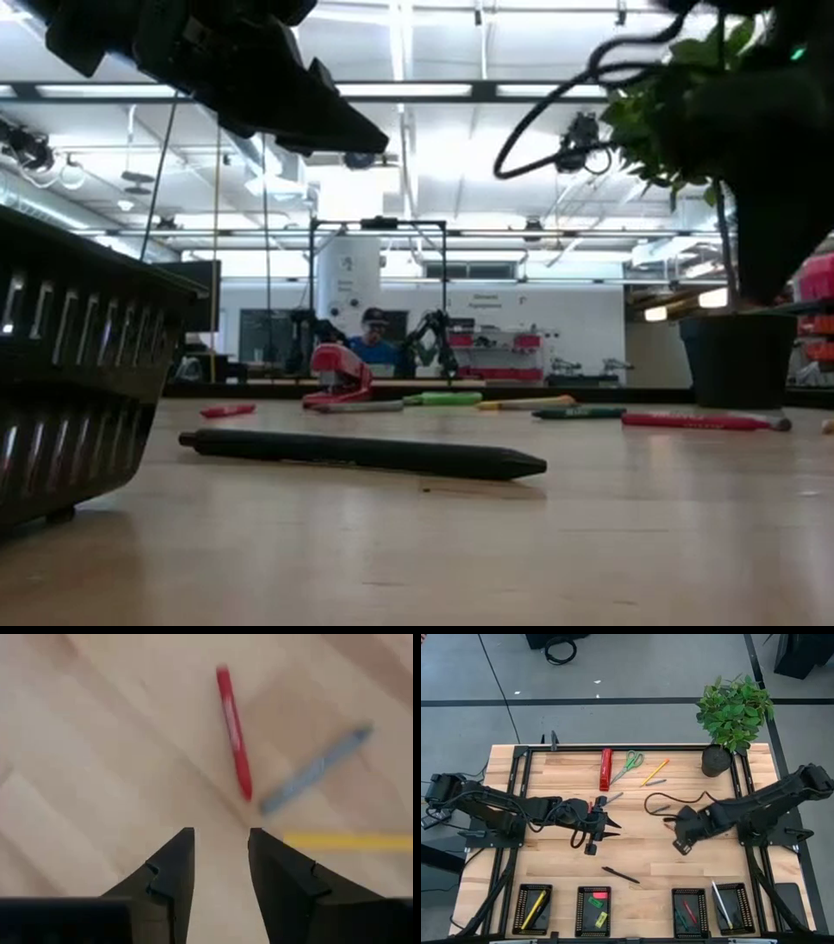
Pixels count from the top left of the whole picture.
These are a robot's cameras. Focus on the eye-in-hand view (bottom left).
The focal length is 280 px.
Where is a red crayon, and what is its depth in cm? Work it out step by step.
Pixel: (234, 728)
Edge pixels: (220, 666), (249, 800)
Apparent size = sqrt((249 - 220)^2 + (800 - 666)^2) = 137 px
True size: about 8.9 cm
Distance from the camera = focal length * true size / apparent size = 280 * 8.9 / 137 = 18.2 cm
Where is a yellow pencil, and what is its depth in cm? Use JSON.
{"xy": [381, 842], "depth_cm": 18.3}
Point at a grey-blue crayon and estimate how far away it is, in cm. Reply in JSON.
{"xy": [316, 770], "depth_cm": 18.2}
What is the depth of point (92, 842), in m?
0.199
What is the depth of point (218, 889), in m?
0.196
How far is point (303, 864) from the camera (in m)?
0.074
